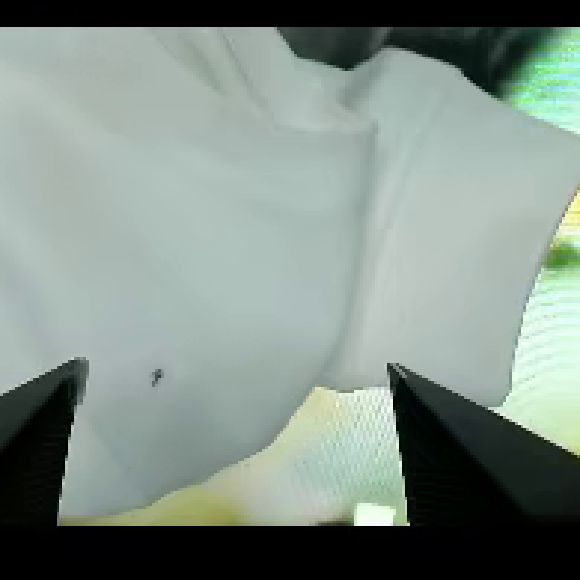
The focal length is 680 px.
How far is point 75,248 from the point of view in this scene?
0.806 feet

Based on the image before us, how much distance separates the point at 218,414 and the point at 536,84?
15.3 centimetres

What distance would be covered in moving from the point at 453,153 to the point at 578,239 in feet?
0.151

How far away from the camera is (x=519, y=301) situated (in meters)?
0.225

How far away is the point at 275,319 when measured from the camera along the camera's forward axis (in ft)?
0.788

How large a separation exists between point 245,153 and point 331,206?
3.4 centimetres

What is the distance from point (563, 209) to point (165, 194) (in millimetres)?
128

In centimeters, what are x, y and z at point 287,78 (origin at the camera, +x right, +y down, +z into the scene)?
(-0.1, -6.9, 22.7)

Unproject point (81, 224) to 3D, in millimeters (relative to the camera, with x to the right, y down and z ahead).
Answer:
(-76, -24, 244)

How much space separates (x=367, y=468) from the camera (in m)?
0.250

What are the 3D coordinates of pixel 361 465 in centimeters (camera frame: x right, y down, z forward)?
(2.6, 6.4, 25.0)

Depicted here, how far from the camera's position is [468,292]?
0.748ft

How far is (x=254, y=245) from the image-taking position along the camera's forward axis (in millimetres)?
235

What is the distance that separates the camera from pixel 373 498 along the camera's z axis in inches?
9.90

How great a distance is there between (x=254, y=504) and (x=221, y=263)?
0.320 ft

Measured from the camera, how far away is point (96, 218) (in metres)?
0.242

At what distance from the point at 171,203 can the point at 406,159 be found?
8.0 cm

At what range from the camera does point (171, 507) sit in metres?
0.273
